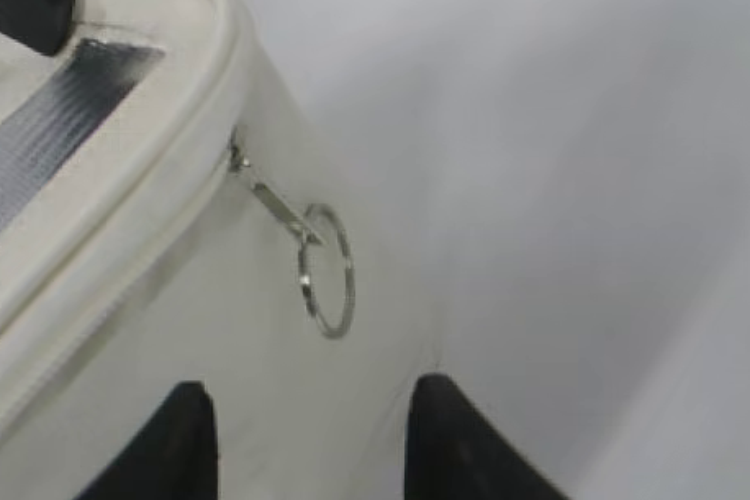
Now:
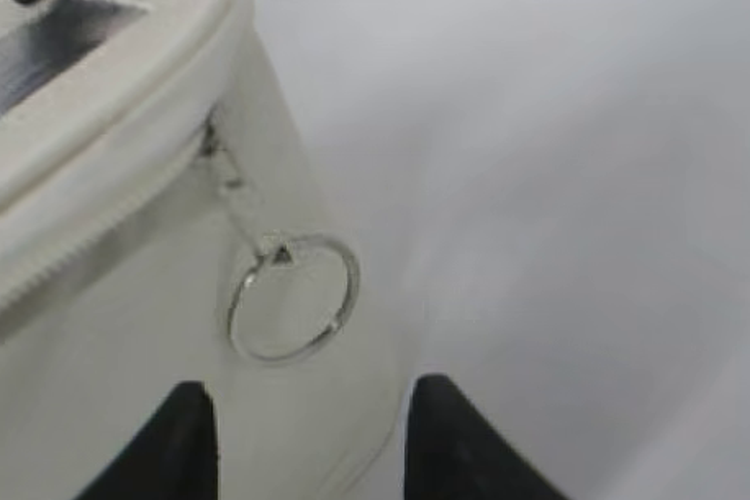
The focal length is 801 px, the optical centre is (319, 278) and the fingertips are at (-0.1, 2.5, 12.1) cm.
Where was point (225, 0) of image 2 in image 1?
[232, 36]
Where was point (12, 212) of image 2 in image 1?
[83, 254]
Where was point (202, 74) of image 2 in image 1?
[222, 105]
